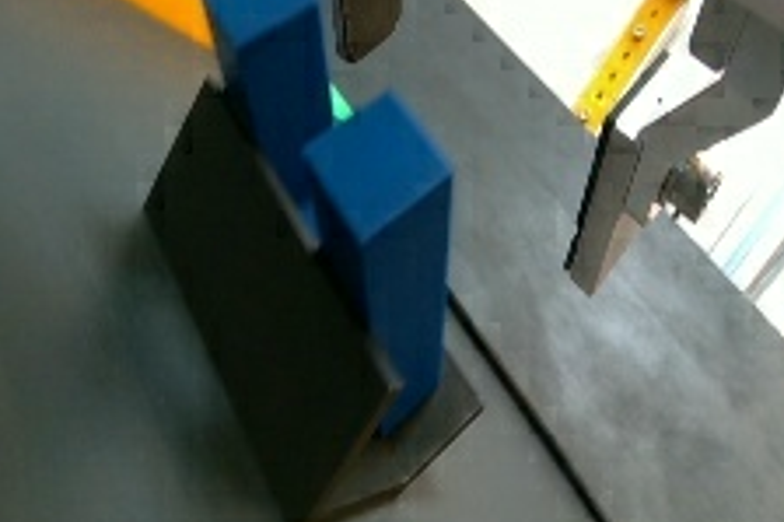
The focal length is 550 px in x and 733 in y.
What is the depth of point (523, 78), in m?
0.526
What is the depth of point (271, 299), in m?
0.176
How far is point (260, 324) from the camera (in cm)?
17.8
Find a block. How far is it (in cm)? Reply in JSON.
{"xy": [379, 187], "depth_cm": 14.4}
